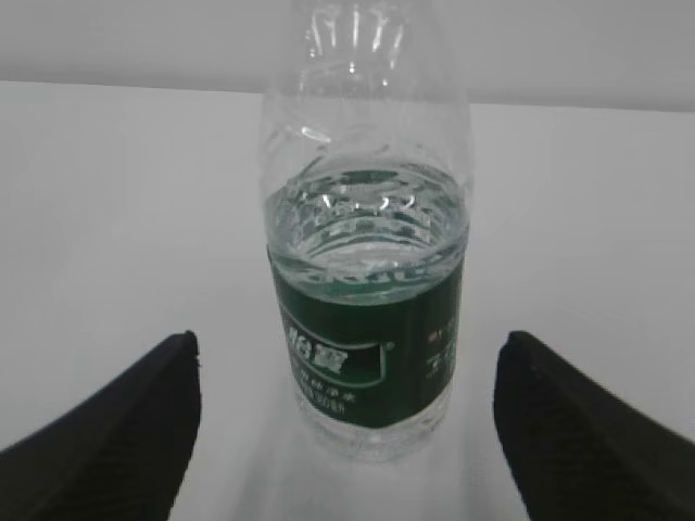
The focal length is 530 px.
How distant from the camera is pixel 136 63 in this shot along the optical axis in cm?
46.3

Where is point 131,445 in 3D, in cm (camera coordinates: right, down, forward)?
(-3.5, 3.3, 8.6)

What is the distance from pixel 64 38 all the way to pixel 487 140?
36.4 centimetres

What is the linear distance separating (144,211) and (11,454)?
26.0cm

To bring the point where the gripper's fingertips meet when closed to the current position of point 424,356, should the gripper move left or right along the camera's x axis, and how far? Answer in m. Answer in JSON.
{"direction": "right", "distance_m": 0.023}

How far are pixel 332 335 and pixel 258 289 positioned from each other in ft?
0.40

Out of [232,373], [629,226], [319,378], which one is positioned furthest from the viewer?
[629,226]

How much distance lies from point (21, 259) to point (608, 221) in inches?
12.49

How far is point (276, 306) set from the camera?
252mm

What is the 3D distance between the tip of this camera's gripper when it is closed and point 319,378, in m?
0.04

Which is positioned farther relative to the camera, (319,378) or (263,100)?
(263,100)

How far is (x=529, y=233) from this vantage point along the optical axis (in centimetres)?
28.9

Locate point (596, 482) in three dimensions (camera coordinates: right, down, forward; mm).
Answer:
(35, 34, 77)

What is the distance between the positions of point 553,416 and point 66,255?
0.27 meters

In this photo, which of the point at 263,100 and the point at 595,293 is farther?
the point at 263,100

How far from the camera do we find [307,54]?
429 mm

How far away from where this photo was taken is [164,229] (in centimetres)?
30.3

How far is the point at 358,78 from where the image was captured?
17.10 inches

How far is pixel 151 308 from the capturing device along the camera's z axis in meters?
0.25

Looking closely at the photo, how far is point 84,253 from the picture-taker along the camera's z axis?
28.8cm

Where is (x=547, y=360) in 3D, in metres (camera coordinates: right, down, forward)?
(0.037, 0.023, 0.101)

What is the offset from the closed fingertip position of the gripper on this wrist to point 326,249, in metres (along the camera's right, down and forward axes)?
(-0.005, -0.023, 0.016)

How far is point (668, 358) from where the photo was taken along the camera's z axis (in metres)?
0.22

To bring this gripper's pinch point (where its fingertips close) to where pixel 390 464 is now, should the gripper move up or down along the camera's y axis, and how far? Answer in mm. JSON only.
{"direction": "down", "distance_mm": 54}

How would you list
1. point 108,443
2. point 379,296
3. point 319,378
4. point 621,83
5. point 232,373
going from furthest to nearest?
point 621,83, point 232,373, point 319,378, point 379,296, point 108,443

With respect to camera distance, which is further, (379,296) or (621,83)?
(621,83)
